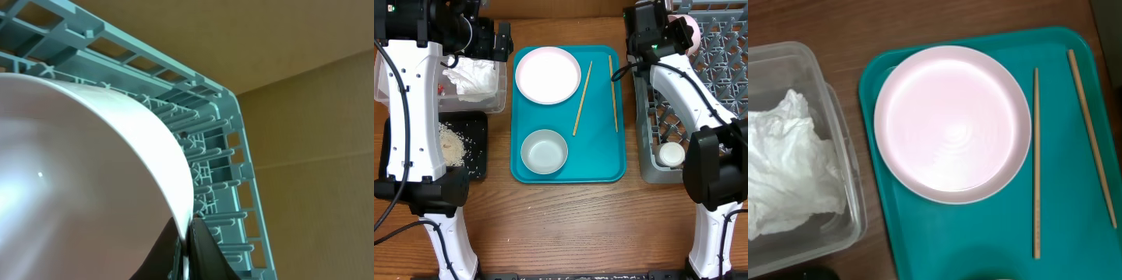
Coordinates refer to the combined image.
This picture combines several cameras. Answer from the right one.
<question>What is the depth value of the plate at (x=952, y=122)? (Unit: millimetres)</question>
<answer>408 millimeters</answer>
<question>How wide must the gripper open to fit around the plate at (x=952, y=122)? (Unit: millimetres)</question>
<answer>188 millimeters</answer>
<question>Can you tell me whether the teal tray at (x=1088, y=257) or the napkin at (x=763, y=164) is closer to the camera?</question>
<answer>The napkin</answer>
